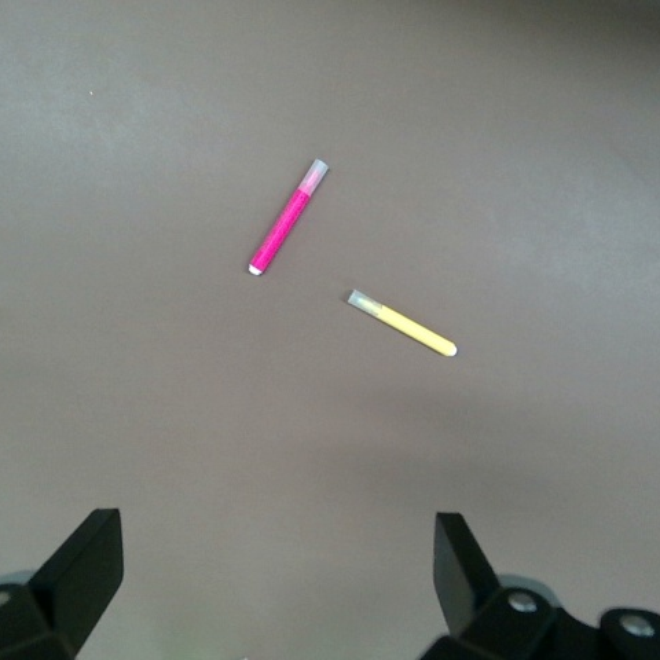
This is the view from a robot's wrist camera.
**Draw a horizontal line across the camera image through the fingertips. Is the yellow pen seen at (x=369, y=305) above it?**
yes

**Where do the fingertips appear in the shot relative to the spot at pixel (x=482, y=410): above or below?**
below

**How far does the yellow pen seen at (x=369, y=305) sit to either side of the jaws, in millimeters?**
right by 68

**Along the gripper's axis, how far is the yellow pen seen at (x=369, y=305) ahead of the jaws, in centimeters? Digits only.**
41.4

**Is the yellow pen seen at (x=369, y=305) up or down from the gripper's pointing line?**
up

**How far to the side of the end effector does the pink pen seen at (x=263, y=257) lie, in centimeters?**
left by 4.3

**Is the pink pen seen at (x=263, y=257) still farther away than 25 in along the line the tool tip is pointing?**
no

